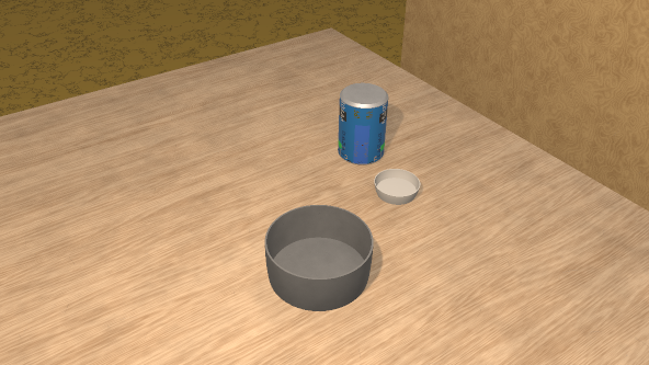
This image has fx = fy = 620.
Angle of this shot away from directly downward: 53 degrees
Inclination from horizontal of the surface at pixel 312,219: 88 degrees
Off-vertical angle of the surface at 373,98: 89 degrees
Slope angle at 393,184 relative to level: 0 degrees
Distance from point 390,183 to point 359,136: 85 millimeters
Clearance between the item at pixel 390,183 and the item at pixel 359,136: 41 millimeters
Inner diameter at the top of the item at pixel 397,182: 65 millimeters
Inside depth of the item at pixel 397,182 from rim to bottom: 14 millimeters
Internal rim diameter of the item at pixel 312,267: 126 millimeters
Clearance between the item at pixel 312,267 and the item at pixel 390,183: 100 millimeters
